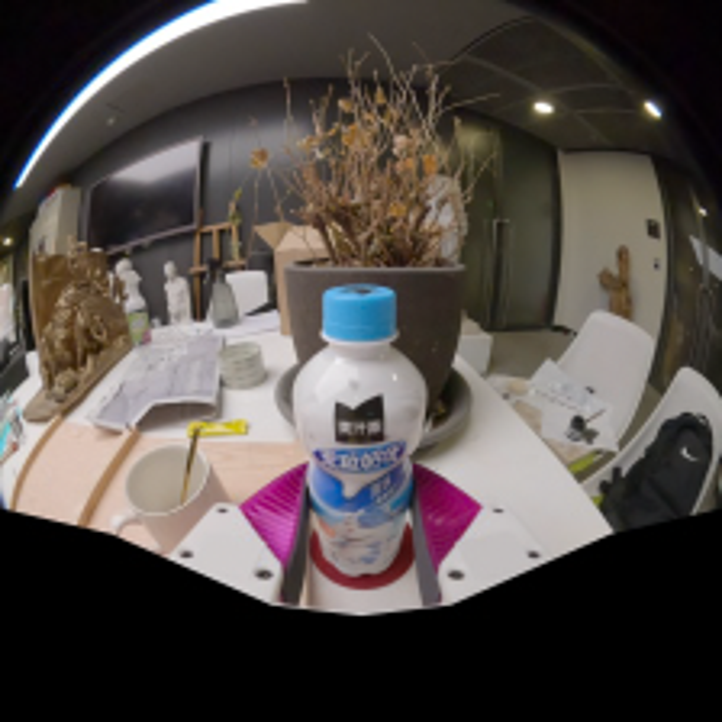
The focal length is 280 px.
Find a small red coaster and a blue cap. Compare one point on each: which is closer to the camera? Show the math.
Small red coaster: at (404, 559), depth ≈ 18.5 cm
Blue cap: at (359, 311), depth ≈ 9.5 cm
Comparison: 9.5 < 18.5
Closer: blue cap
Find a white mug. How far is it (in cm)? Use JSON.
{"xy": [153, 485], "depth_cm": 17.8}
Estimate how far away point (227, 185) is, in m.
1.794
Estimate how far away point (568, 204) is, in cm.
251.8
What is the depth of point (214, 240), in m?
1.946
